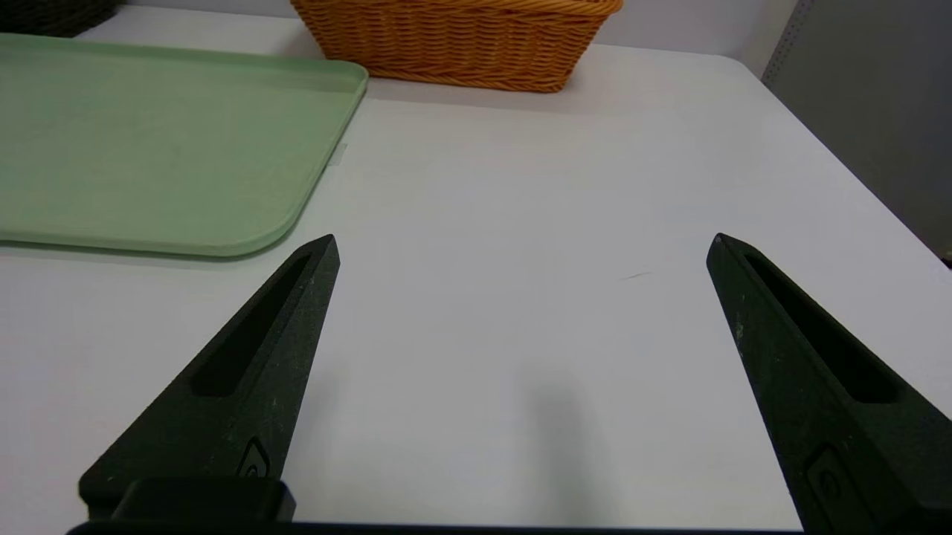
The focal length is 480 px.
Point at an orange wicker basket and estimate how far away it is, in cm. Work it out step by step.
Location: (460, 44)
Opposite edges: (319, 46), (587, 46)
Size in pixels = 587 − 319 = 268 px
Real size ≈ 23.9 cm
Depth = focal length × real size ÷ size in pixels = 480 × 23.9 ÷ 268 = 42.8 cm
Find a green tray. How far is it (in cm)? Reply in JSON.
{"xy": [155, 141], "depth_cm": 33.9}
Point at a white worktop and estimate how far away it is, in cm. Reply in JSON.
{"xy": [521, 171], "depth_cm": 35.0}
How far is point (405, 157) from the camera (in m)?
0.353
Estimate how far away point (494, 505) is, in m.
0.178
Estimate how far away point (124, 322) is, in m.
0.226
